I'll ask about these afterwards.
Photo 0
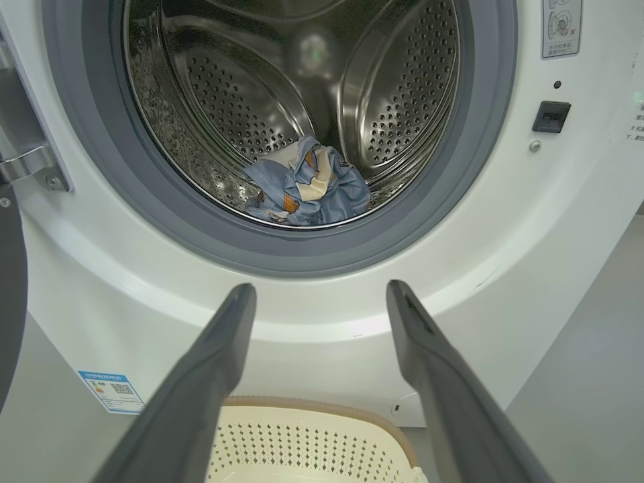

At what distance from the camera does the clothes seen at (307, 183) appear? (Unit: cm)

39.8 cm.

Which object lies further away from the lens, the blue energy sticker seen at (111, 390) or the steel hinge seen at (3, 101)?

The blue energy sticker.

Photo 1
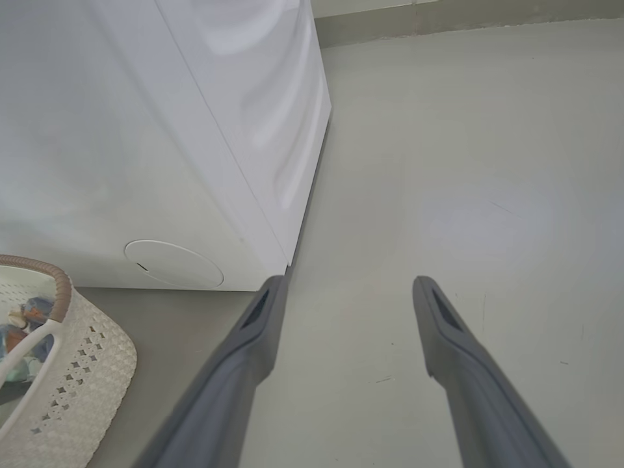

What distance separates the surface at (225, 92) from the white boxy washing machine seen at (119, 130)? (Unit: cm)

9.4 cm.

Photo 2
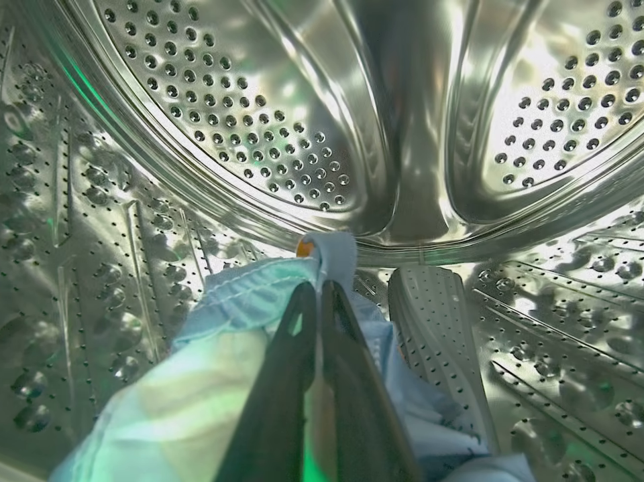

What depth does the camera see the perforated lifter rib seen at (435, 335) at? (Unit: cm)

21.9 cm.

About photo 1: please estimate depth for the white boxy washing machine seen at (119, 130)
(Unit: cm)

22.1 cm.

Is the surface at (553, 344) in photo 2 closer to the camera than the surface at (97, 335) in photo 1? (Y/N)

Y.

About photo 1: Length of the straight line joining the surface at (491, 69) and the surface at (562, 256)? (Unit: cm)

45.2 cm.

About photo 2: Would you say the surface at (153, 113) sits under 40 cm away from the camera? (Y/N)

Y.

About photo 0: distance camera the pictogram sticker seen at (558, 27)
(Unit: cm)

19.9 cm.

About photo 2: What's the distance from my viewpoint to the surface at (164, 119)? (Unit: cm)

29.5 cm.

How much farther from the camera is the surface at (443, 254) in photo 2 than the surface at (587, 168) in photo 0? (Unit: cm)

7.4 cm.

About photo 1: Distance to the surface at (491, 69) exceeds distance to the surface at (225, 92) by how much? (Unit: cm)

32.6 cm.

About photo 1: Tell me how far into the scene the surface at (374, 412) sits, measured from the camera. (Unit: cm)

29.6 cm.

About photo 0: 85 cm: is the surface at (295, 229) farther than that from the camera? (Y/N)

N.

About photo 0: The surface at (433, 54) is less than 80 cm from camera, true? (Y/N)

Y.

